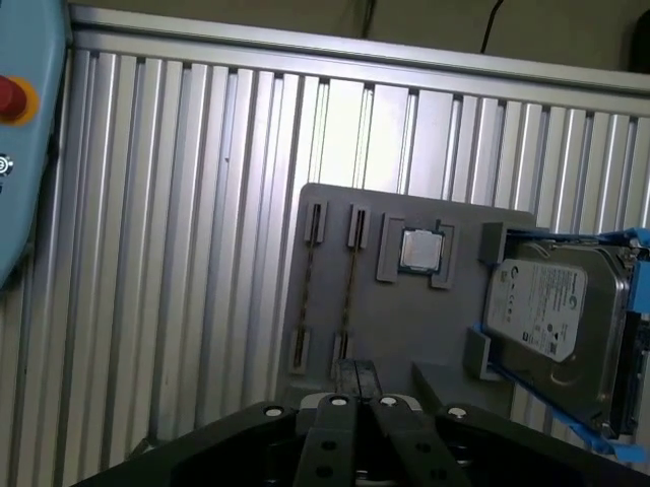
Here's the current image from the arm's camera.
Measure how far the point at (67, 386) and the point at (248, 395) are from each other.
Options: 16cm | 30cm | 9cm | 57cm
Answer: 16cm
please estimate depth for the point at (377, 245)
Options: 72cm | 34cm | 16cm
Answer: 34cm
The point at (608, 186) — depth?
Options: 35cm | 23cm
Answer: 35cm
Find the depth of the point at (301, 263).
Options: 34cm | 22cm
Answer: 34cm
